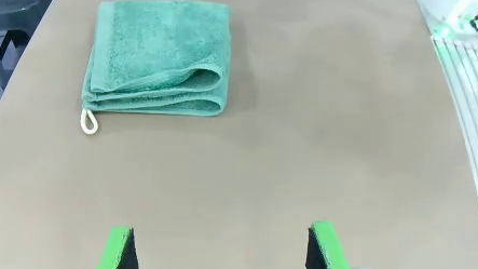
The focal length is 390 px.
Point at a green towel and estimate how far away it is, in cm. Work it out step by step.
Position in the image: (160, 58)
Opposite edges: (87, 66), (229, 66)
Span in pixels = 229 - 87 = 142 px
Real span: about 17.2 cm
Depth = focal length * real span / span in pixels = 390 * 17.2 / 142 = 47.2 cm
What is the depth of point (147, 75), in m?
0.449
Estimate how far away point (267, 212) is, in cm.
38.4
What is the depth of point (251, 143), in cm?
42.7
